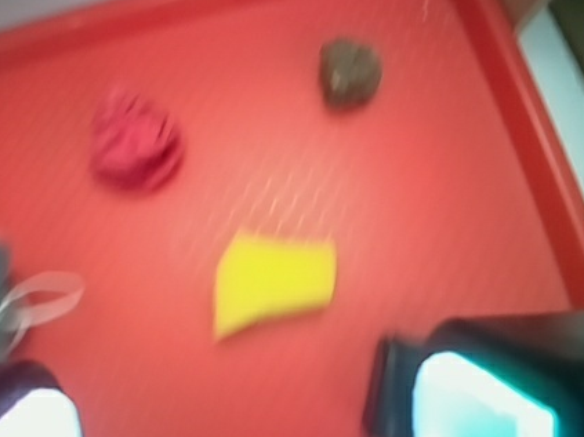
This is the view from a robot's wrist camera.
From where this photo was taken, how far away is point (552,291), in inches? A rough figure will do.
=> Roughly 10 in
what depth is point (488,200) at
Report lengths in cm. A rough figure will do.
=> Roughly 25 cm
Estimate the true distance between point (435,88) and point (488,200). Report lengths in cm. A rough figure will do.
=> Roughly 7 cm
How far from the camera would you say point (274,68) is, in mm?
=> Roughly 256 mm
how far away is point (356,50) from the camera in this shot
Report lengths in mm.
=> Roughly 235 mm
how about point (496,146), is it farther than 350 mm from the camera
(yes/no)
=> No
